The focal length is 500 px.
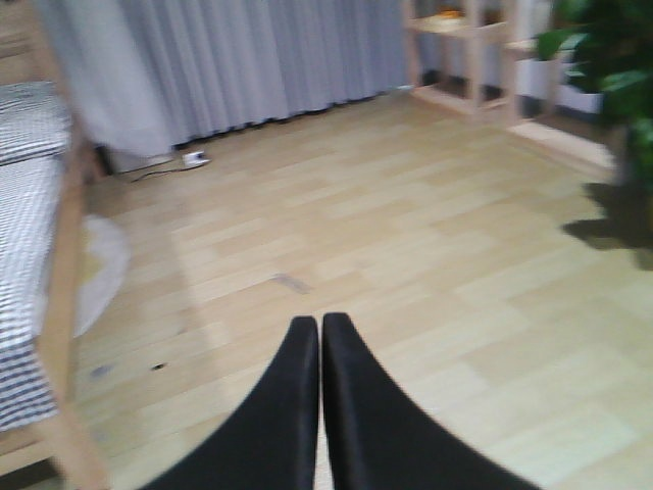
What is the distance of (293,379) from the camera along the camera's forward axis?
8.8 cm

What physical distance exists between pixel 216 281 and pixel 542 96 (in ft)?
6.241

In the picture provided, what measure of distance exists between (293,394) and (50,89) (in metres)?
2.876

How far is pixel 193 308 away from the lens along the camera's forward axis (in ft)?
5.578

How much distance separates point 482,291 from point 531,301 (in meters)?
0.139

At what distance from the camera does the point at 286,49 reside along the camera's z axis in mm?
3124

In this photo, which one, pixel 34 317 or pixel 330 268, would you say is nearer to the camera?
pixel 34 317

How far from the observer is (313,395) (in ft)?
0.280

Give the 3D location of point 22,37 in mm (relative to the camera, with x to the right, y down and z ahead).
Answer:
(-1395, -897, 2448)

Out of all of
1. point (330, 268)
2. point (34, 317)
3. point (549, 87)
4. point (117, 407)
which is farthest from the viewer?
point (549, 87)

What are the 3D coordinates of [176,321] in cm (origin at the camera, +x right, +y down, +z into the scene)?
(-45.1, 31.4, 165.5)

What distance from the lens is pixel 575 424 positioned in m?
1.134

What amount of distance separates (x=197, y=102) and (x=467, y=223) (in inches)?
72.74

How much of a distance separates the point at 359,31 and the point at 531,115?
1239 millimetres

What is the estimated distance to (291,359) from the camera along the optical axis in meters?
0.095

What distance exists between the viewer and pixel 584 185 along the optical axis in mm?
2034

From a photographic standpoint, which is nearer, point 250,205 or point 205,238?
point 205,238

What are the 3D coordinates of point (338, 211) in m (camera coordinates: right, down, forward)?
(0.099, -0.054, 2.146)

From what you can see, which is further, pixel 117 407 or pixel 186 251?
pixel 186 251

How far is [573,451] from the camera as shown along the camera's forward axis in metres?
1.078

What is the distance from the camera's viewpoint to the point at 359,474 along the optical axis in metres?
0.061

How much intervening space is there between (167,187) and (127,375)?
4.456 feet

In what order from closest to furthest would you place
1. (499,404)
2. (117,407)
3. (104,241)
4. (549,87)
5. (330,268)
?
(499,404) < (117,407) < (330,268) < (104,241) < (549,87)
